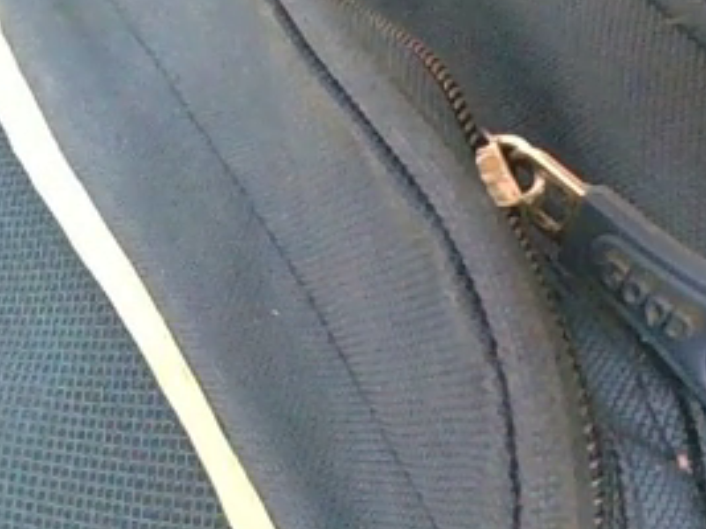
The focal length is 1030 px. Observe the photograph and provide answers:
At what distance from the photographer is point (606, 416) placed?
0.101 metres

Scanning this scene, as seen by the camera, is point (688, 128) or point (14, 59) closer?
point (688, 128)

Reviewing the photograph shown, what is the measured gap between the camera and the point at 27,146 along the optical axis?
15.7 cm

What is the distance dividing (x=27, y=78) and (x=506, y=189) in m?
0.083

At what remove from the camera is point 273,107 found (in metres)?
0.123

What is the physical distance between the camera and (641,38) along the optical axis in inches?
4.85

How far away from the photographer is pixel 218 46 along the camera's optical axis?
13.3 centimetres

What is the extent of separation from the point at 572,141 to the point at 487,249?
0.030m

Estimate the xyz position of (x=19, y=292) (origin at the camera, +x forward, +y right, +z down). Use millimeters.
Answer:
(156, -47, 4)

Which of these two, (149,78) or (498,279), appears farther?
(149,78)

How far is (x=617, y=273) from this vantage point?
0.103 m

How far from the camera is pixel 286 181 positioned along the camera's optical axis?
0.121 m

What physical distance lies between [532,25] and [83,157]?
0.064m

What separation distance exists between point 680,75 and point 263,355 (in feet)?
0.193

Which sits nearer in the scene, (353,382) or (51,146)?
(353,382)

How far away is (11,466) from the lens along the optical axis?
0.146m

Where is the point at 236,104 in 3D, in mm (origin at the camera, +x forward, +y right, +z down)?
(129, -13, -19)

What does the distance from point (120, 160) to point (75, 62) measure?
0.018 meters

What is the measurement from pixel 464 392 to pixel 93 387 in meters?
0.066

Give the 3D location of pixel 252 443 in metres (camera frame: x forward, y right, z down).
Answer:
(0.122, -0.011, 0.021)

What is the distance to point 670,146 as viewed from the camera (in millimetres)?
115
